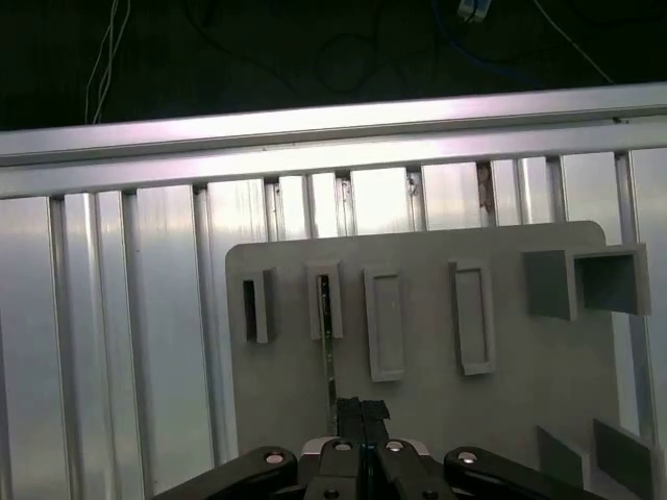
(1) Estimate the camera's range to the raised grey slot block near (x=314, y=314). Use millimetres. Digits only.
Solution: 206
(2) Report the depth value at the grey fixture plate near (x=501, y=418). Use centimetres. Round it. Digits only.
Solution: 22
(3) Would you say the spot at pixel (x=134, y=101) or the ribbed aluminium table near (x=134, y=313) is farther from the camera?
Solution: spot at pixel (x=134, y=101)
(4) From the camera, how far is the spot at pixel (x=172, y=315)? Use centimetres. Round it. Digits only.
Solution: 23
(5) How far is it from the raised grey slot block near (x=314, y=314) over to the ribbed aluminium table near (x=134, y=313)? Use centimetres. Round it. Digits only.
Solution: 10
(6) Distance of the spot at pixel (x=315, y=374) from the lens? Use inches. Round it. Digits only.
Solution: 9
